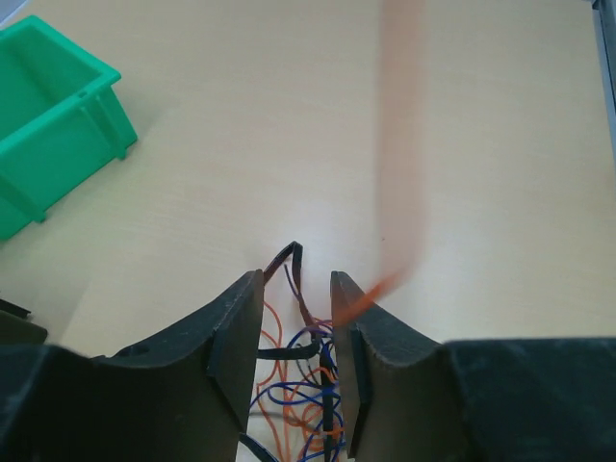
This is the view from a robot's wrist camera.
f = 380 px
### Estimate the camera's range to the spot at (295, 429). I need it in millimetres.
257 mm.

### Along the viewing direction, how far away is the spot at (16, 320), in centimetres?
24.8 cm.

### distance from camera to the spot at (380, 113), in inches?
15.6 in.

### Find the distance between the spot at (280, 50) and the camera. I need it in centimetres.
43.9 cm.

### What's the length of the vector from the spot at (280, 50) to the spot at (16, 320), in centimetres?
37.0 cm.

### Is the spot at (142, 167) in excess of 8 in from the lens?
Yes.

